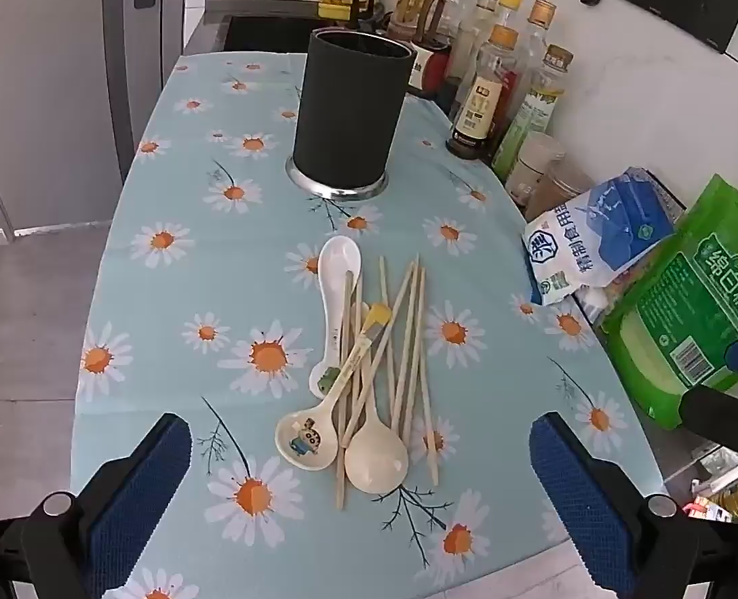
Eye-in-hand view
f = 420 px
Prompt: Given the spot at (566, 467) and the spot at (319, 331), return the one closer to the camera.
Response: The spot at (566, 467).

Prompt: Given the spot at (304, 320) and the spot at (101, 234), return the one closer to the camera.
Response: The spot at (304, 320).

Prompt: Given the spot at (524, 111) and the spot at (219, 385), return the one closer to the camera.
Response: The spot at (219, 385).

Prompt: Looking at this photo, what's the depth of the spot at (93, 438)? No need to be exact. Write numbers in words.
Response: Nine inches.

